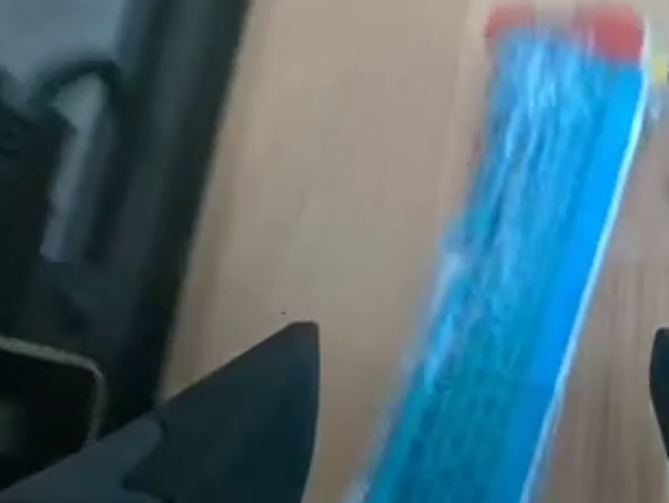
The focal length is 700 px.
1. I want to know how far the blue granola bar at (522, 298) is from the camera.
4.0 inches.
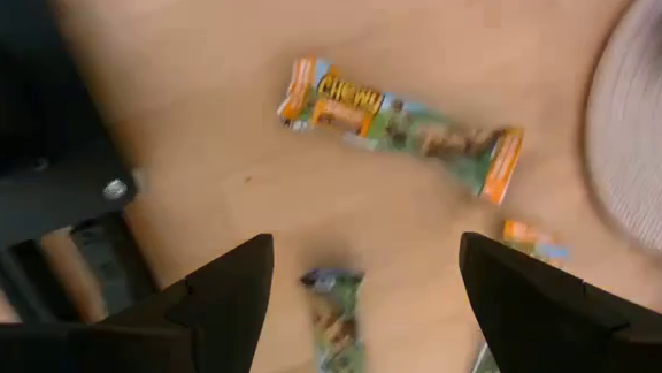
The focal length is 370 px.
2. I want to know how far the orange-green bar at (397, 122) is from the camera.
7.8 inches.
